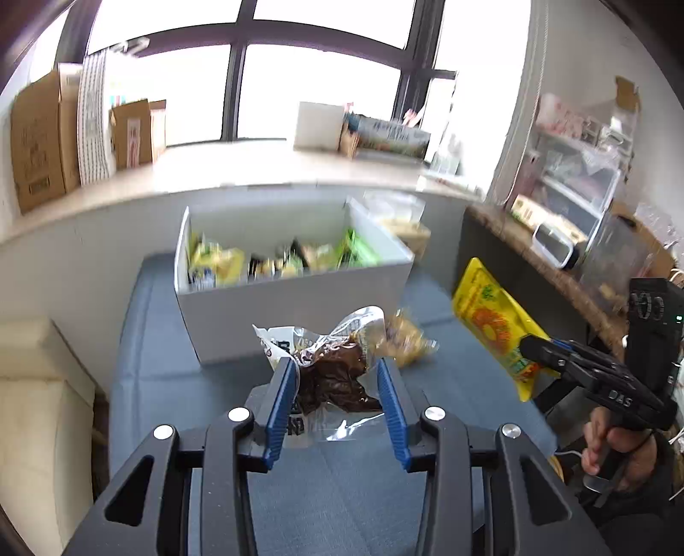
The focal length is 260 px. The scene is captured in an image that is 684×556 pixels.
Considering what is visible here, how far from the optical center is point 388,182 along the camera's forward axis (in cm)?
63.5

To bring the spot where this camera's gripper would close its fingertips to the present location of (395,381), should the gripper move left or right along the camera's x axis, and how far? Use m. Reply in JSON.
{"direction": "right", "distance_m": 0.022}

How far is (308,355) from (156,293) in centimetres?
41.4

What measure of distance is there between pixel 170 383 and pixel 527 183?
114.8 centimetres

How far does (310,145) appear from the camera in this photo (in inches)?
31.58

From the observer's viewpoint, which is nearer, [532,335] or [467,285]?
[532,335]

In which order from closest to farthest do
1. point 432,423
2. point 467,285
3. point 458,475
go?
point 458,475 → point 432,423 → point 467,285

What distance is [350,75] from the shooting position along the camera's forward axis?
2.658ft

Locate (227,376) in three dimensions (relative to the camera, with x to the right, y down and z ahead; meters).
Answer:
(-0.145, 0.105, 0.313)

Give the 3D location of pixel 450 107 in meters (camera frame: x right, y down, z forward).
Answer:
(0.425, -0.710, 0.730)

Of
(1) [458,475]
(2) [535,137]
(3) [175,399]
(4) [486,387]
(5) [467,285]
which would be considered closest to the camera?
(1) [458,475]

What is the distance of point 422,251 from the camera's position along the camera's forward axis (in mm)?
598

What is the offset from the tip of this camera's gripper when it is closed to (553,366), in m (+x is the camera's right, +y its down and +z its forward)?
(0.184, 0.025, 0.031)

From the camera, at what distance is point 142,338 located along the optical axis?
0.32 metres

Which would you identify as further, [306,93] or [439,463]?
[306,93]

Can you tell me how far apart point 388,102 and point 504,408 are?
1239 mm

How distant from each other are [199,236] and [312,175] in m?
0.30

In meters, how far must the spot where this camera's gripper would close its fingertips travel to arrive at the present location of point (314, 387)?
0.02

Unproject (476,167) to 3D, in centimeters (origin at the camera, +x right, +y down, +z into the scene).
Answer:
(46.9, -43.2, 71.9)

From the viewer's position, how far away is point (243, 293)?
0.29m

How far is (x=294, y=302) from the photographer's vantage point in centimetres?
33.2

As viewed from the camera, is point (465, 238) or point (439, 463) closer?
point (439, 463)

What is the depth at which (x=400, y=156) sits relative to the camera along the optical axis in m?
0.87

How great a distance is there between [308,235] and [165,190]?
0.32 meters

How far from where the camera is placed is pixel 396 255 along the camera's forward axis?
411mm

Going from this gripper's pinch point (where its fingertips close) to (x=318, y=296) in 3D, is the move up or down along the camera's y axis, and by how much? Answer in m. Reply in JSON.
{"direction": "up", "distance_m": 0.034}

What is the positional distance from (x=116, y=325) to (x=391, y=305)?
0.71 meters
